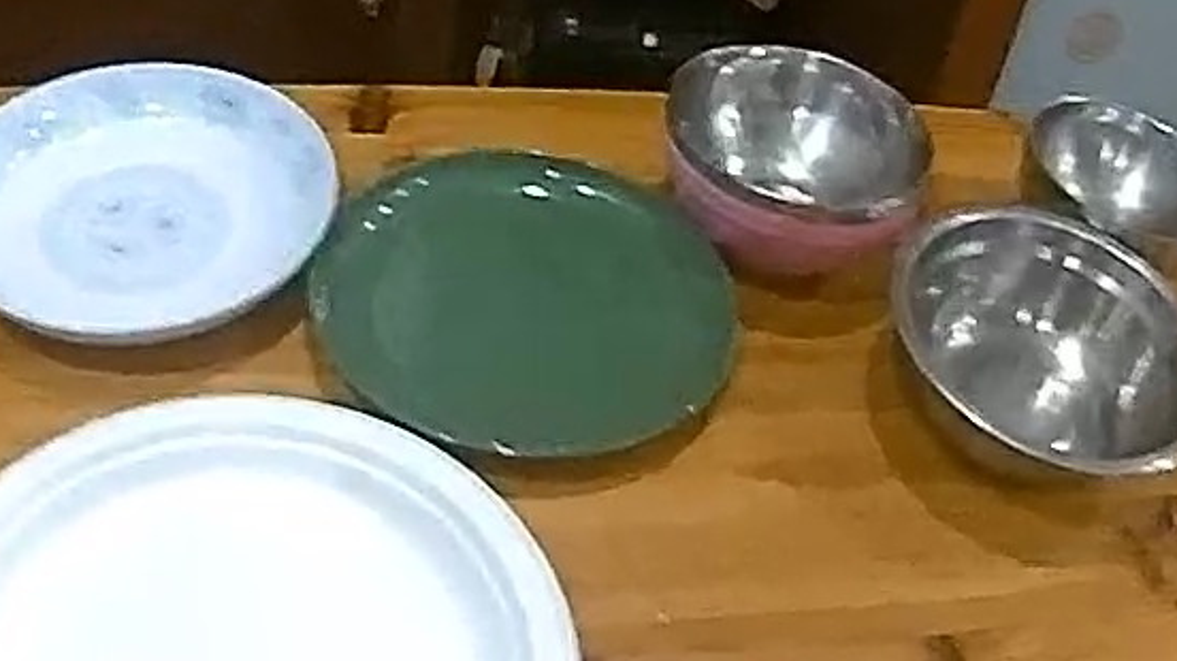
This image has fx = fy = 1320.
If the image were rotated by four quarter turns, would the blue-patterned plate near x=133, y=201 sit on the left or right? left
Hit the big bowl near x=1054, y=333 sideways toward the farthest side edge of the frame. Which way is that, right or left? left
